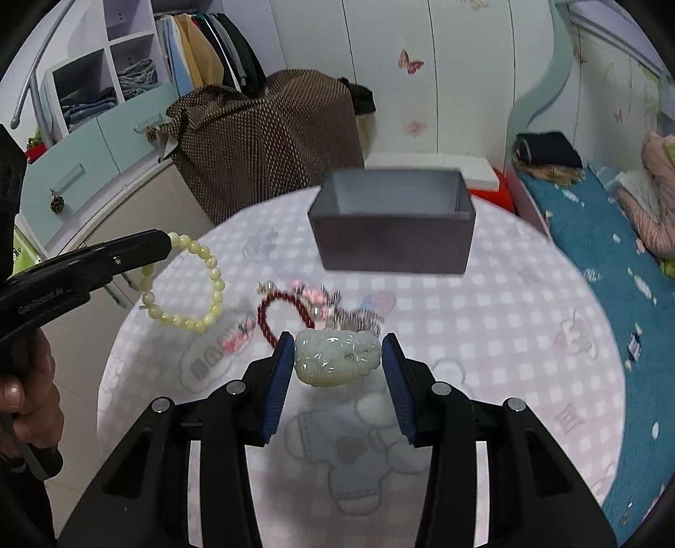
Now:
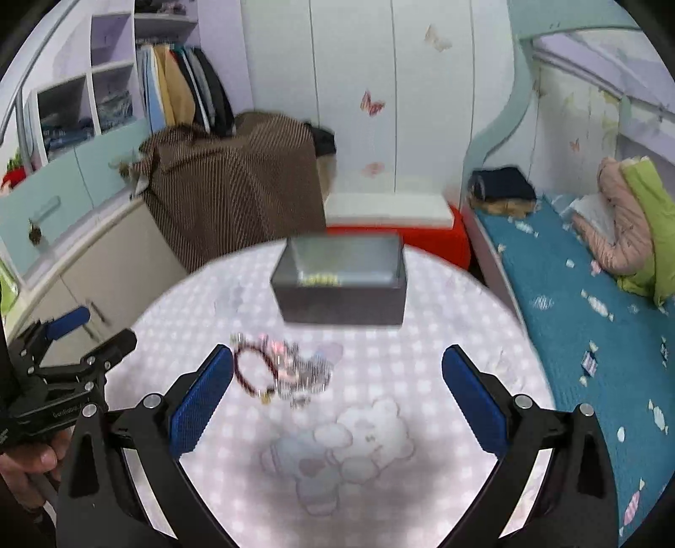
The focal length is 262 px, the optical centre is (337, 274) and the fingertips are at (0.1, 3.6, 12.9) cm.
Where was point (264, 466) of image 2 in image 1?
[289, 444]
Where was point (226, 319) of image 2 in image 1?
[255, 266]
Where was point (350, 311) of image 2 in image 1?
[406, 252]
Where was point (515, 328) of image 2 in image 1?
[586, 288]
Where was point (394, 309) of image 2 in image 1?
[459, 250]
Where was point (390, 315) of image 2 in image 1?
[453, 259]
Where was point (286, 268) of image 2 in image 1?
[326, 202]
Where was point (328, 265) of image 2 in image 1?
[376, 197]
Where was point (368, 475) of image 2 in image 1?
[423, 463]
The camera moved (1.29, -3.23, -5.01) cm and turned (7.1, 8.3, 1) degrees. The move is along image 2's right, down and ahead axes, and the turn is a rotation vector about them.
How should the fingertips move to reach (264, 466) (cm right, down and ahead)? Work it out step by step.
Match in image 1: (289, 444)
Lens distortion: too large to triangulate
Depth ≈ 17.9 cm
Right of the camera ≈ -6.5 cm
Down from the camera ≈ 17.0 cm
From the fingertips = (right, down, depth) - fingertips = (-6.5, 17.0, 17.9) - (0.1, 3.6, 12.9) = (-6.6, 13.4, 5.0) cm
Would closing now pinch that exact spot? no
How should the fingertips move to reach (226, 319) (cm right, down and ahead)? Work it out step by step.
Match in image 1: (255, 266)
Lens distortion: too large to triangulate
Depth ≈ 32.6 cm
Right of the camera ≈ -14.9 cm
Down from the camera ≈ 6.0 cm
From the fingertips = (right, down, depth) - fingertips = (-14.9, 6.0, 32.6) - (0.1, 3.6, 12.9) = (-15.0, 2.4, 19.7) cm
Would closing now pinch that exact spot? no
